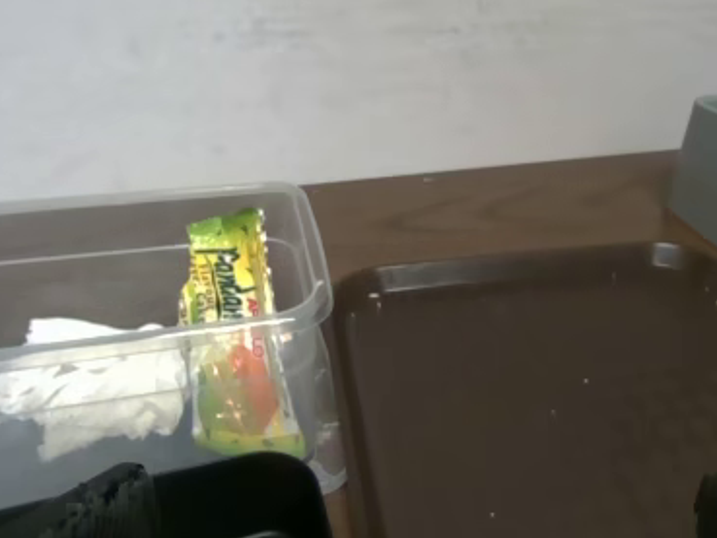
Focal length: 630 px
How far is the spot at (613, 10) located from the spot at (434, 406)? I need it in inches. Close to 18.0 inches.
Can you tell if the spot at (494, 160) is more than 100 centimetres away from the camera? Nope.
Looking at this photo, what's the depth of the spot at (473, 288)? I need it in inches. About 17.5 inches.
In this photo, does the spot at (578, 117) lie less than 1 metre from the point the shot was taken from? Yep.
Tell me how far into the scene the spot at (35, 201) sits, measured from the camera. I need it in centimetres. Looks like 57.6 centimetres.
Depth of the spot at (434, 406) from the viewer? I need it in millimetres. About 342 millimetres from the camera.
